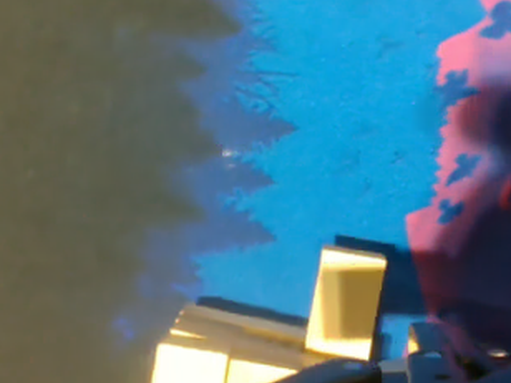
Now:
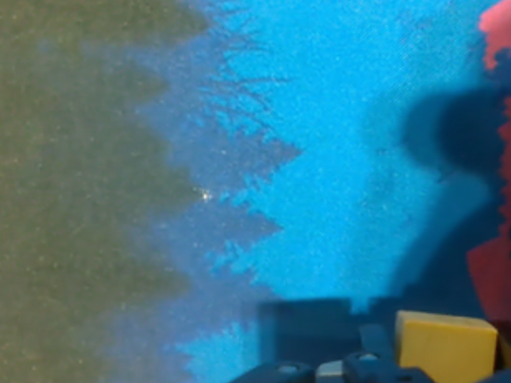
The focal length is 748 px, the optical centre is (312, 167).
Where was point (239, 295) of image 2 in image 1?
[239, 227]
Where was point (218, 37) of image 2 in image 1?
[246, 38]
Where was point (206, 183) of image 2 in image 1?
[225, 144]
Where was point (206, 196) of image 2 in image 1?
[224, 153]
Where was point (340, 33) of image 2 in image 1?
[335, 46]
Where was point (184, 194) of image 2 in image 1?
[208, 150]
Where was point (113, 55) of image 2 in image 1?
[169, 44]
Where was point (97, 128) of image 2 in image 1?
[151, 95]
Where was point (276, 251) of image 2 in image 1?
[270, 198]
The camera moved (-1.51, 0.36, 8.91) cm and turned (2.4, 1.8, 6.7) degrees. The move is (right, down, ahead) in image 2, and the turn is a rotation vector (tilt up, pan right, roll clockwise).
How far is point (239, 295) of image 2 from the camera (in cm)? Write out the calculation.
Match in image 1: (239, 227)
Lens distortion: small
Corrected for the turn = (239, 227) rotated by (-2.4, -1.8, -6.7) degrees = (224, 268)
Shift in y = 268 - 295 = -27 px
Pixels from centre = 268 - 167 = 101 px
Depth = (focal length · move down - pixels from centre · move ahead) / shift = (748 · 0.36 - 101 · 8.91) / (-27) = (269.28 - 899.91) / (-27) = -630.63 / (-27) = 23.4 cm
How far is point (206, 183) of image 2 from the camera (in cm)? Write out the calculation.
Match in image 1: (225, 144)
Lens distortion: small
Corrected for the turn = (225, 144) rotated by (-2.4, -1.8, -6.7) degrees = (201, 187)
Shift in x = 201 - 206 = -5 px, too small to triangulate
Depth ≈ 23.7 cm
